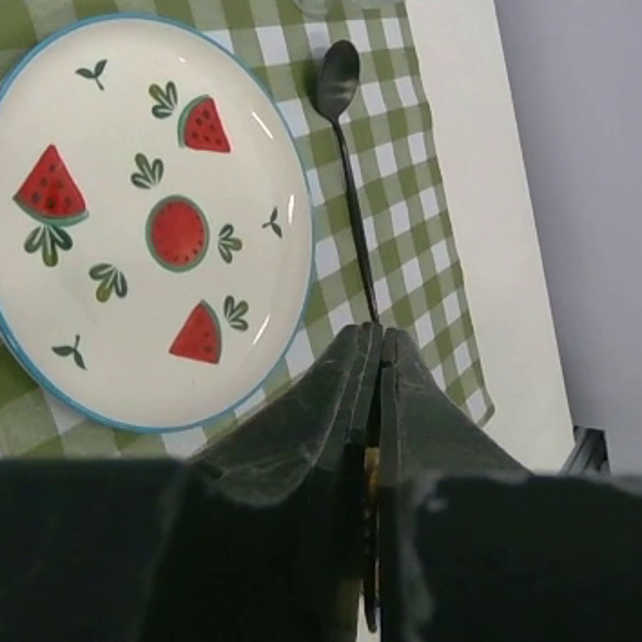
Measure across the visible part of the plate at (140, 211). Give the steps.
Actual span: about 20.0 cm
Edges: (104, 16), (173, 429)
Span in the image = sqrt((173 - 104)^2 + (429 - 16)^2) = 419 px
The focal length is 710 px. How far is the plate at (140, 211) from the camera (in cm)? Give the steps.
Depth = focal length * actual span / span in the image = 710 * 20.0 / 419 = 33.9 cm
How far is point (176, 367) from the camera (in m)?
0.364
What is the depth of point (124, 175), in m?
0.345
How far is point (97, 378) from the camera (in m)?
0.324
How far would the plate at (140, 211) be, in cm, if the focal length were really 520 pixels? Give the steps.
Depth = focal length * actual span / span in the image = 520 * 20.0 / 419 = 24.8 cm
